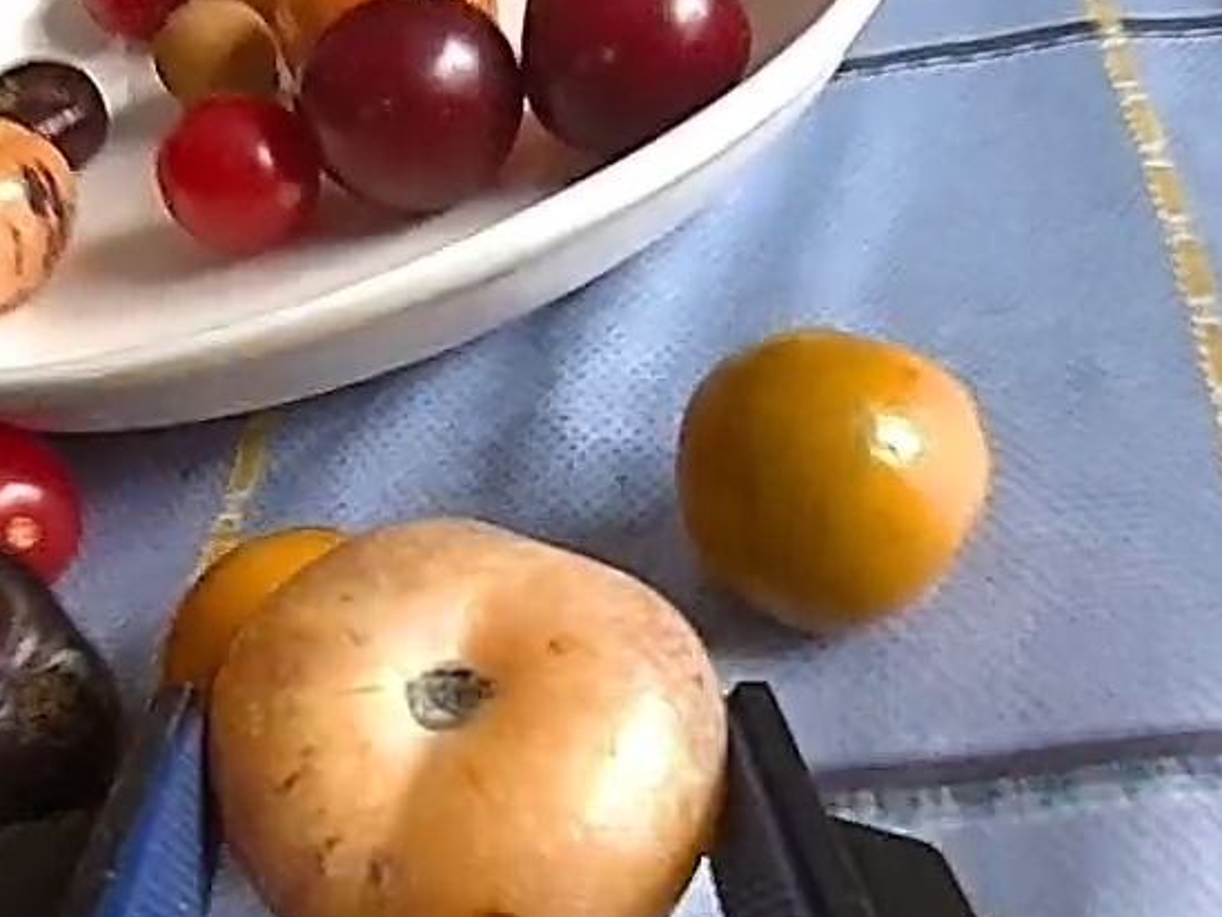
<question>Which way could the red tomato at pixel [3, 490] slide in the image and risk hitting the orange fruit at pixel [831, 459], left or right?</question>
<answer>right</answer>
<question>Tapping the red tomato at pixel [3, 490] on its left side as the camera sees it: will that move the red tomato at pixel [3, 490] away from the orange fruit at pixel [831, 459]?</question>
<answer>no</answer>
